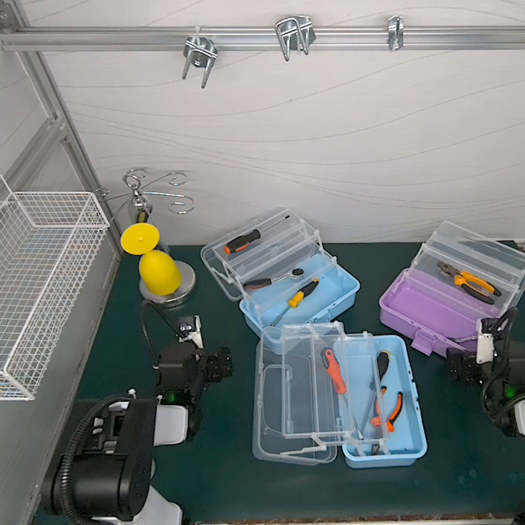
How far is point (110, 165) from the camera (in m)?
1.05
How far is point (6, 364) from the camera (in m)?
0.55
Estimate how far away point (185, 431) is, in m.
0.69
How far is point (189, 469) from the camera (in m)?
0.85
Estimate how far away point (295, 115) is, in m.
0.95
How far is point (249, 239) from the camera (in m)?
1.05
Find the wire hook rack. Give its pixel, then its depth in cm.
(136, 195), 91.7 cm
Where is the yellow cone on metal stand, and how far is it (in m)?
(164, 281), 0.971 m
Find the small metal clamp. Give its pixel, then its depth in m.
(395, 37), 0.797 m
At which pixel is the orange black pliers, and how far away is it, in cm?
(473, 286), 105.8 cm
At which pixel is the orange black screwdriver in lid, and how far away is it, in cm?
(240, 244), 103.5 cm
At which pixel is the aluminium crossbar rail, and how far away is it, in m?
(8, 36), 0.778 m
